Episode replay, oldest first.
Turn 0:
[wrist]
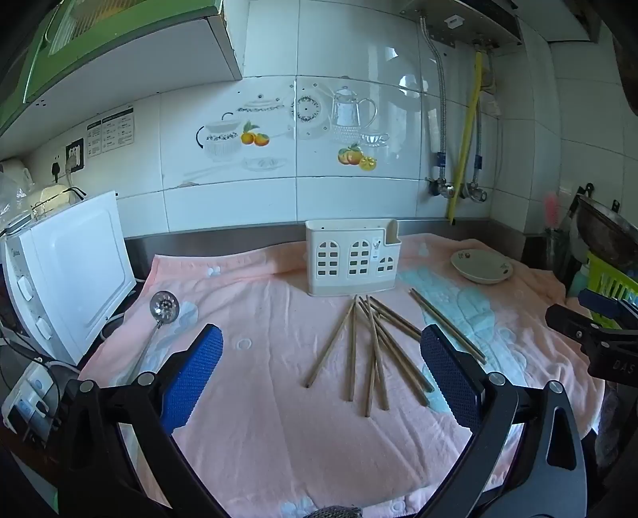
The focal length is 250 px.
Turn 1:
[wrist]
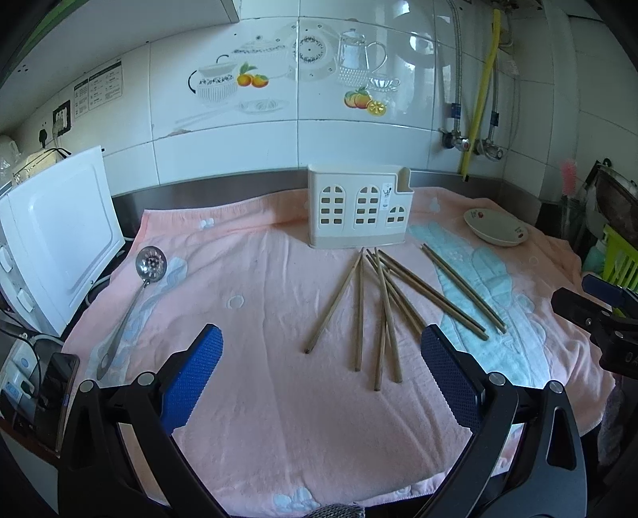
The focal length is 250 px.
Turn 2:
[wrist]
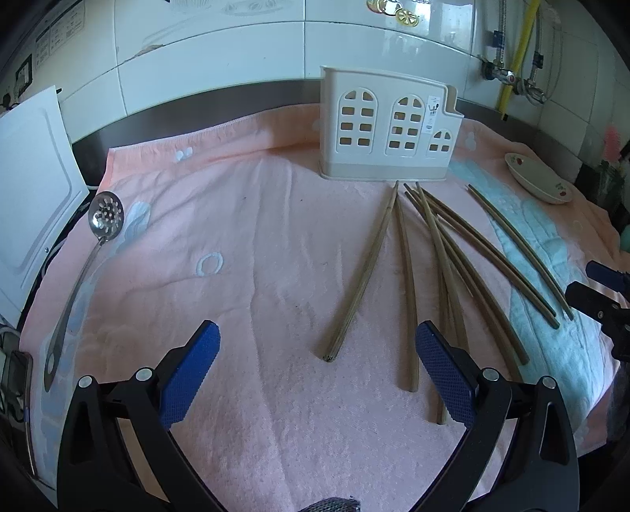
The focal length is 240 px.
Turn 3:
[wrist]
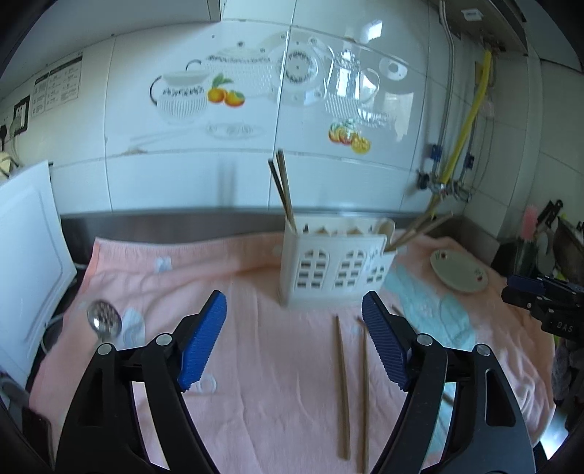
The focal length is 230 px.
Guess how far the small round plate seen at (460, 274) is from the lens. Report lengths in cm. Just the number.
47.9
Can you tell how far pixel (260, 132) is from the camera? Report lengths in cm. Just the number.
35.9
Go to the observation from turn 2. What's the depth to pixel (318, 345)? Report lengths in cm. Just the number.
15.4
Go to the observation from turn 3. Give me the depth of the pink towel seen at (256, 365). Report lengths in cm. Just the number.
25.6
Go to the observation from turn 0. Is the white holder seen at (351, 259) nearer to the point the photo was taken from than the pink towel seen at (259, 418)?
no
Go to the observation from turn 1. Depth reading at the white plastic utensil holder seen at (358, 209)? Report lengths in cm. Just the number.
41.5
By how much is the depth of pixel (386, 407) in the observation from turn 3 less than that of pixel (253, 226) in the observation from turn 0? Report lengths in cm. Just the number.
34.9
